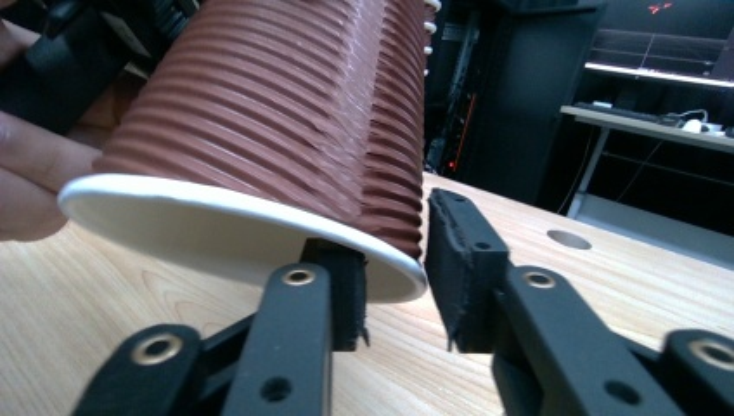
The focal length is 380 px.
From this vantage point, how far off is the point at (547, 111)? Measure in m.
1.534m
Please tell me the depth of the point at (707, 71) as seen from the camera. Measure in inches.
54.1in
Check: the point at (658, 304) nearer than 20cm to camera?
no
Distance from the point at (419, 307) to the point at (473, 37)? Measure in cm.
191.5cm
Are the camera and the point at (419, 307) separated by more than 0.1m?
yes
